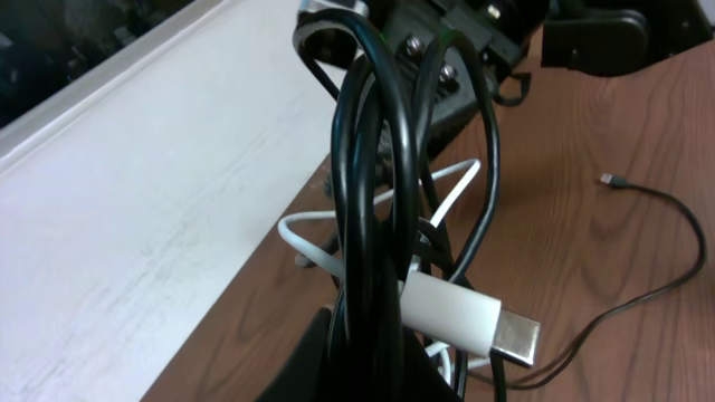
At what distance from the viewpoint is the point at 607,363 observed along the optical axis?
38.0cm

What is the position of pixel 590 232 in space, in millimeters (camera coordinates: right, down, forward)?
(309, 42, 484)

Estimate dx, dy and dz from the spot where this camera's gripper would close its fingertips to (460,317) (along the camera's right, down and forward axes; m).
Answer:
(0.029, -0.002, 0.005)

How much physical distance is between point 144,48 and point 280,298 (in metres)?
0.43

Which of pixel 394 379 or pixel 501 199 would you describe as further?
pixel 501 199

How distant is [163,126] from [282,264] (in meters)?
0.29

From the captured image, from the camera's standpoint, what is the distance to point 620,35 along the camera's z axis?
0.20 meters

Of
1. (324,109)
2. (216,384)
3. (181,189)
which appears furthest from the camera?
(324,109)

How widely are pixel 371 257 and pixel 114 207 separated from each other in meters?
0.54

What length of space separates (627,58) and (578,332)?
32.2 cm

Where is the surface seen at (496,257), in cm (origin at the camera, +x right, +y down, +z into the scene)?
(19.1, 7.9, 50.9)

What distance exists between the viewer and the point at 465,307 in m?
0.10

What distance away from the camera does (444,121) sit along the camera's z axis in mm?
169

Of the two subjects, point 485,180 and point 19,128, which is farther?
point 485,180

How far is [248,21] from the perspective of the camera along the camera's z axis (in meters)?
0.63

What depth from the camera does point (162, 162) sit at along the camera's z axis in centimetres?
54.1

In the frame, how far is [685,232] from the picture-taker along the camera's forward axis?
17.39 inches

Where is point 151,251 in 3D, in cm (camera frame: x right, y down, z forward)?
(-31.5, 7.6, 54.4)

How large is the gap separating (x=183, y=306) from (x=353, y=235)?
2.029ft

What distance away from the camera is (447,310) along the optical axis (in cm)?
10.1

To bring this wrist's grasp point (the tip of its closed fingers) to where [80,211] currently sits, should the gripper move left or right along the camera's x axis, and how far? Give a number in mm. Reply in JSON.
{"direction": "left", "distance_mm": 360}

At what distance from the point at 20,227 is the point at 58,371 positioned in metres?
0.20

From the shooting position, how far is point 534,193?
560 millimetres

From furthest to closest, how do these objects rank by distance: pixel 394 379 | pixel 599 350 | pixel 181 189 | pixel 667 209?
pixel 181 189 > pixel 667 209 > pixel 599 350 > pixel 394 379

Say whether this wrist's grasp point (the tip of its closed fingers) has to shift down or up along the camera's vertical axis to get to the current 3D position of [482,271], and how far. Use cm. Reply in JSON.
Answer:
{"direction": "down", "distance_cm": 6.4}

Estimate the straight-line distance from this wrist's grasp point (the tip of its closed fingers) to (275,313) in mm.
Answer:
523

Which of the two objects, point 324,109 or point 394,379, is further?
point 324,109
